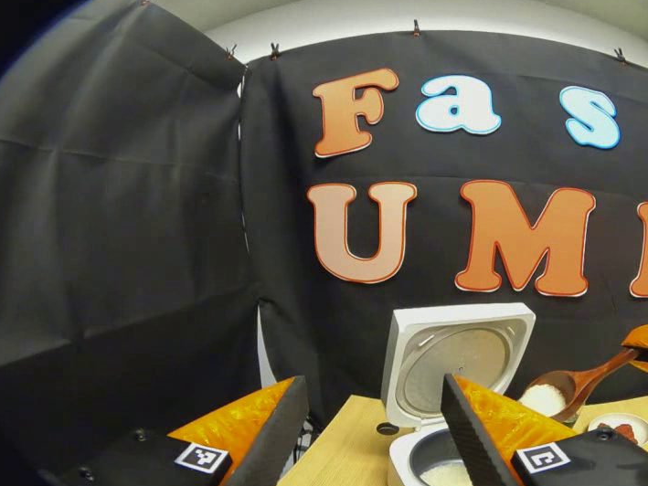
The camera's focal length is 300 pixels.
how far away is the point at (532,423) from the rice cooker @ (439,478)
Give it in inches. Answer in JSON.
=> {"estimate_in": 18.4}
Compute the norm of the vector from the point at (441,168) to the point at (563,352). Give it in inches. Answer in JSON.
=> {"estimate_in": 25.8}
How far back from the lens is the point at (441,168)? Give it in inches. Answer in JSON.
=> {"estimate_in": 26.8}
Estimate the depth separation of the point at (220,377) relative to the rice cooker @ (439,478). Give it in inches. Answer in JSON.
=> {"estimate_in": 16.8}
The point at (532,423) and the point at (140,306): how much farther off is the second one? Give it in inches. Answer in JSON.
=> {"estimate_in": 19.0}
Which one's nearer, the point at (563,352) or the point at (377,69)? Answer in JSON.
=> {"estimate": "point at (563,352)"}
At what distance from the camera does the point at (459,323) appear? Give it in inches. Answer in JSON.
=> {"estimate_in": 13.1}
